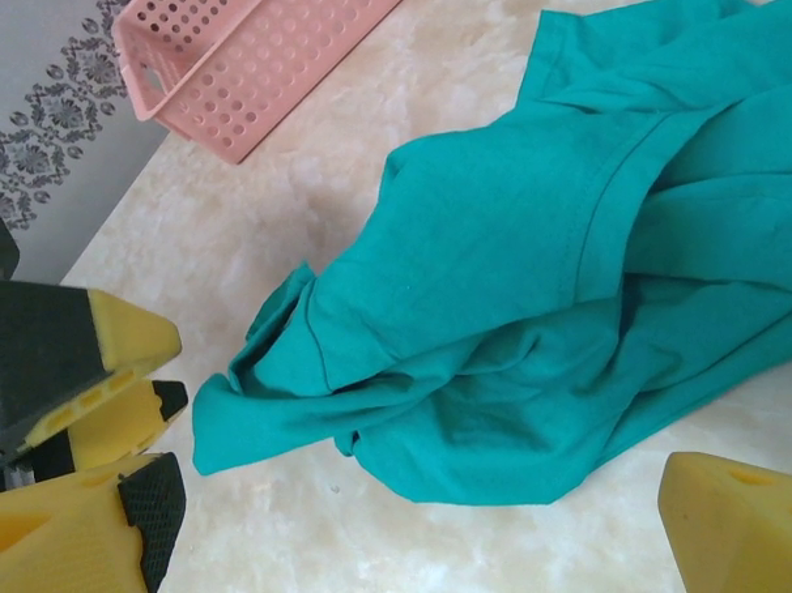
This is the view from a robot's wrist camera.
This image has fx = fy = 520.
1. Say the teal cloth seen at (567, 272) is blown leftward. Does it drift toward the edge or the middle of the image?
the middle
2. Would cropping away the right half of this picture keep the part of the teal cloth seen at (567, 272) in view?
no
